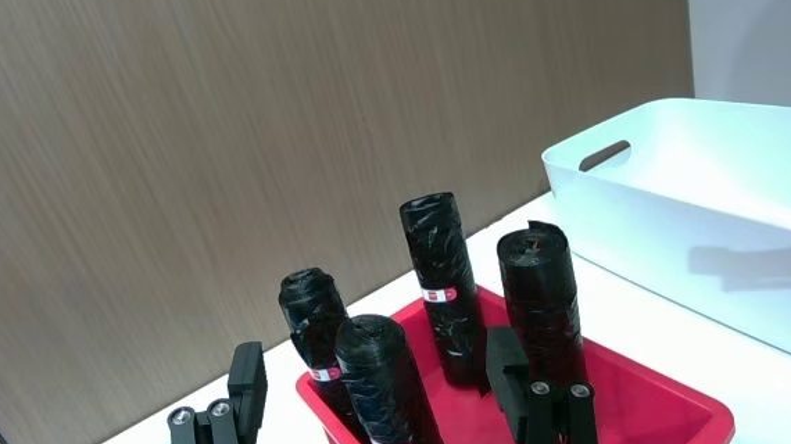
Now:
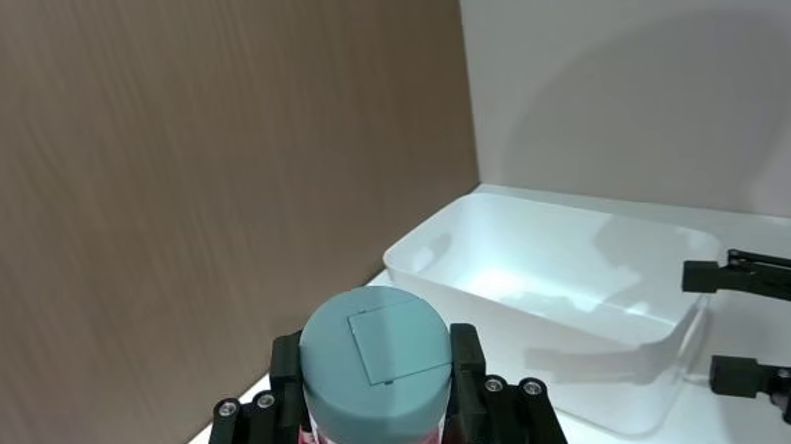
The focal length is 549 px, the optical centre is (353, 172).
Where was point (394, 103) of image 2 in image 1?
[580, 3]
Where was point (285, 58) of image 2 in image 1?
out of view
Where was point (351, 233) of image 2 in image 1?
[522, 140]
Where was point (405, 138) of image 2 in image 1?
[593, 43]
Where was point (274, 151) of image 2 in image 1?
[436, 46]
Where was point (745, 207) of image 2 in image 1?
out of view
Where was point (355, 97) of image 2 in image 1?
out of view
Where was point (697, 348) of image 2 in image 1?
out of view
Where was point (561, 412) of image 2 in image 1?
[737, 327]
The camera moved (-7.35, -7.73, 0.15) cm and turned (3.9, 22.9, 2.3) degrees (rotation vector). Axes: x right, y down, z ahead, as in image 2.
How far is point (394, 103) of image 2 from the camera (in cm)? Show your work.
In image 1: (580, 3)
Lens distortion: small
With the camera's turn undone = (580, 3) rotated by (-3.9, -22.9, -2.3) degrees = (342, 50)
Shift in y = 50 - 103 = -53 px
Pixels from centre = 50 - 172 = -122 px
Depth = (focal length * move down - pixels from centre * move ahead) / shift = (549 * (-7.73) - (-122) * 0.15) / (-53) = (-4243.77 - (-18.3)) / (-53) = -4225.47 / (-53) = 79.7 cm
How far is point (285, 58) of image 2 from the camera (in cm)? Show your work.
In image 1: out of view, so can't triangulate
Depth by eye ≈ 62.3 cm
